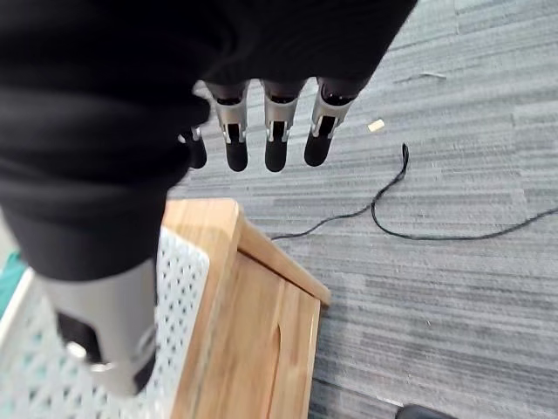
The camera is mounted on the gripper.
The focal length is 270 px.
### distance from the point at (460, 58) to the point at (545, 61)?
[A] 12.4 cm
[B] 20.3 cm
[C] 33.3 cm
B

### Of the point at (460, 58) and the point at (24, 351), is the latter farther from the camera?
[A] No
[B] Yes
A

### In this image, is the point at (445, 320) over 30 cm away from the camera?
[A] No
[B] Yes
B

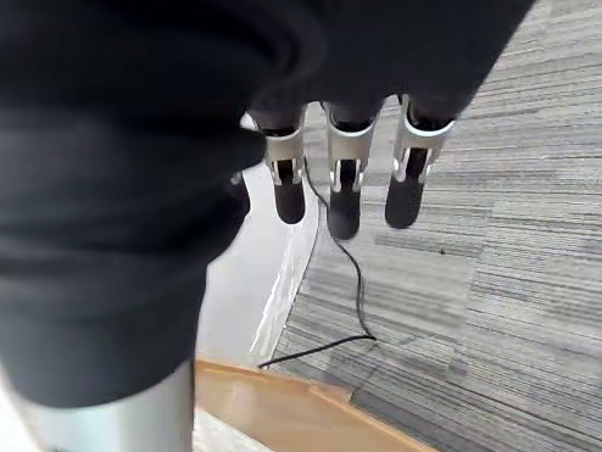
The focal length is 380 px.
### distance from the point at (486, 157) to the point at (501, 390)?
[A] 39.0 cm
[B] 11.1 cm
[C] 73.2 cm
[D] 20.8 cm
A

### Of the point at (373, 262) and the point at (228, 43), is the latter farther from the camera?
[A] No
[B] Yes
A

### In this image, is the point at (104, 183) over 3 cm away from the camera?
[A] Yes
[B] No
A

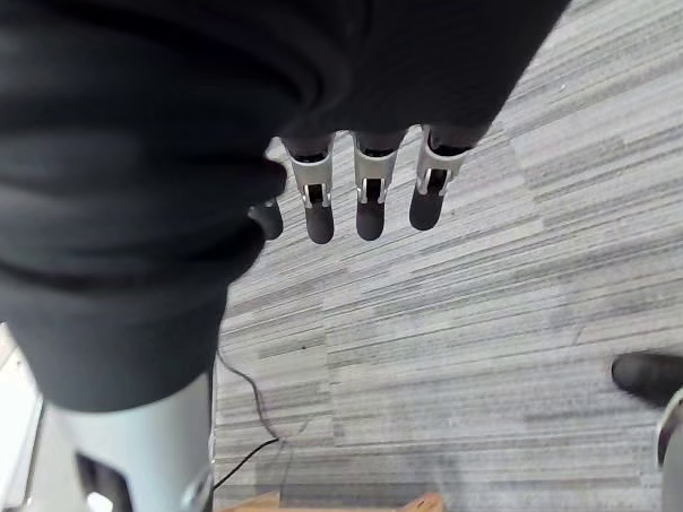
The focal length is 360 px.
### distance from the point at (330, 461) to the point at (348, 223)?
[A] 132.0 cm
[B] 81.0 cm
[C] 30.5 cm
[D] 49.7 cm
D

### Of the point at (369, 477) and the point at (348, 223), is the latter farther from the camera?
[A] Yes
[B] No
A

### In this image, is the point at (546, 242) over 130 cm away from the camera?
[A] Yes
[B] No
B

